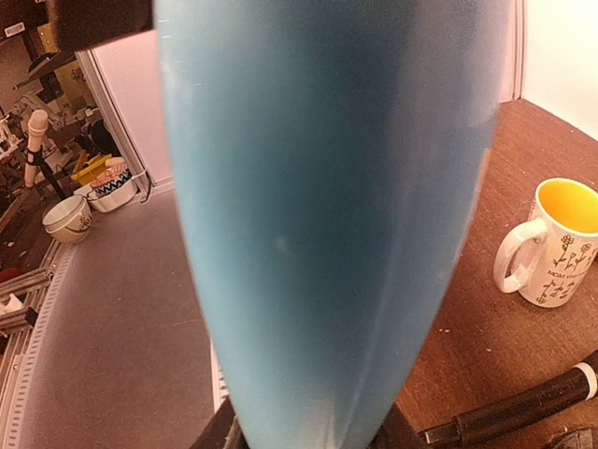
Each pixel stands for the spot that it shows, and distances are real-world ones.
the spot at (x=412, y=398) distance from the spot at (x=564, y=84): 0.80 m
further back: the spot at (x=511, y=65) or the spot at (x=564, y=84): The spot at (x=511, y=65)
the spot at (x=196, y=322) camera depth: 0.37 m
